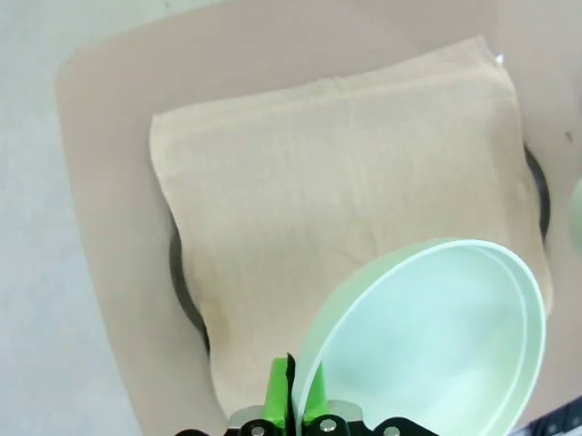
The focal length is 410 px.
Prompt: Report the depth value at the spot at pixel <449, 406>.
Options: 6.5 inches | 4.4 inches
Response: 6.5 inches

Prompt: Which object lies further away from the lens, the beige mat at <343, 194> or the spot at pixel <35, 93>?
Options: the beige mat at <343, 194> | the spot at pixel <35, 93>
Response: the spot at pixel <35, 93>

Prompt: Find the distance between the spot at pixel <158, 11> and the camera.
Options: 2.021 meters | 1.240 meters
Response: 1.240 meters

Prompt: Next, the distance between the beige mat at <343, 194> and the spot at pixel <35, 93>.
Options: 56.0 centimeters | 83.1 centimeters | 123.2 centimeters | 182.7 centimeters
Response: 123.2 centimeters

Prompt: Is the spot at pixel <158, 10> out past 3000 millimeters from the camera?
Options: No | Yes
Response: No

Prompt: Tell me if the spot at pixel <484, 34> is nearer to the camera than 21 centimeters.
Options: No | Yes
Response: No

